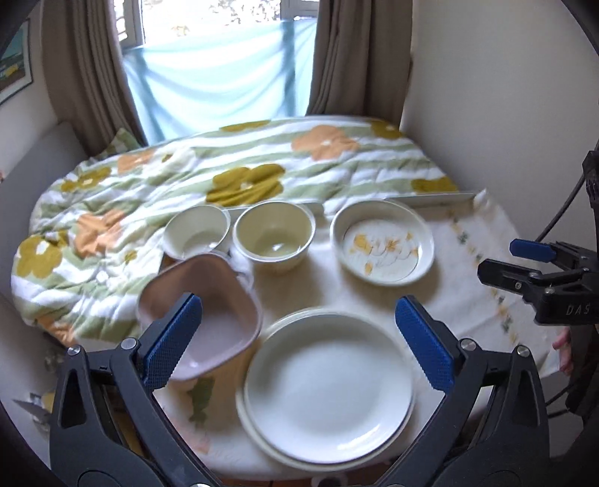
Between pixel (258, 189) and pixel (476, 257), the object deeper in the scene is pixel (258, 189).
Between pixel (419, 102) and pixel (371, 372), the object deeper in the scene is pixel (419, 102).
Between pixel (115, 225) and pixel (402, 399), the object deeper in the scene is pixel (115, 225).
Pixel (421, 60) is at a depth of 0.83 meters.
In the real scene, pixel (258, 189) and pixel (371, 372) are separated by 0.62 meters, point to point.
